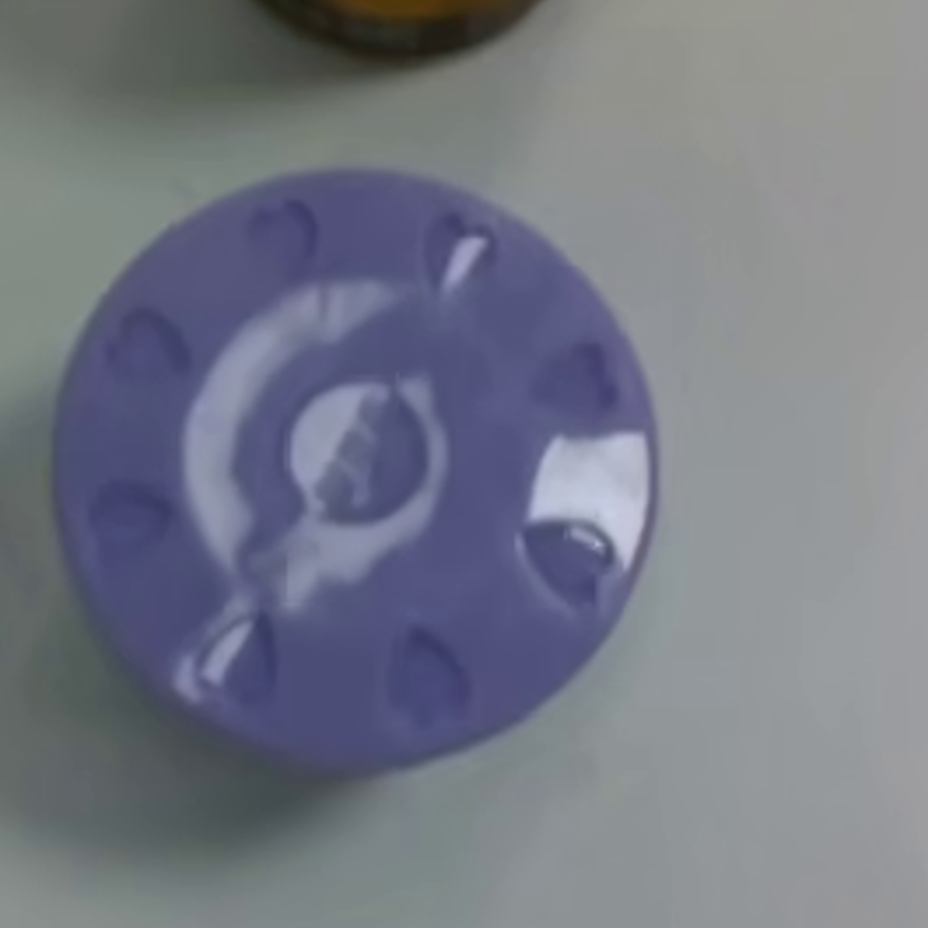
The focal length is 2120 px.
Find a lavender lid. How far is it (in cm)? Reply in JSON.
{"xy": [358, 453], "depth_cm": 26.2}
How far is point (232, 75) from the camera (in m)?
0.337
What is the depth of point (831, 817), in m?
0.297
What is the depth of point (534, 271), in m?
0.272
